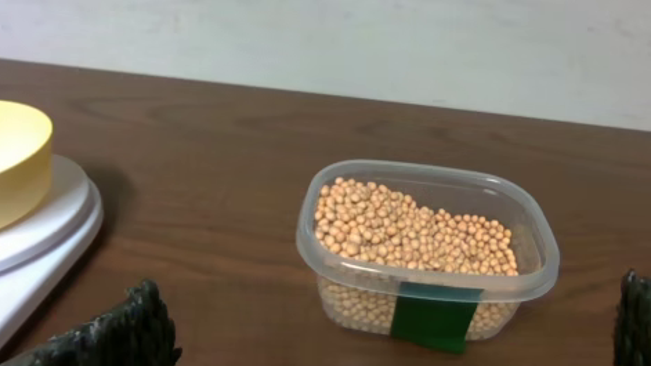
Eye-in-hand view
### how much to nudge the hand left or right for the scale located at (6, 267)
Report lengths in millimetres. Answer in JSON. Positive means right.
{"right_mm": -228}

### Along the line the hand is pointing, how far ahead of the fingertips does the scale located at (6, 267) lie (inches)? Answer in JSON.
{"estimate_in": 5.7}

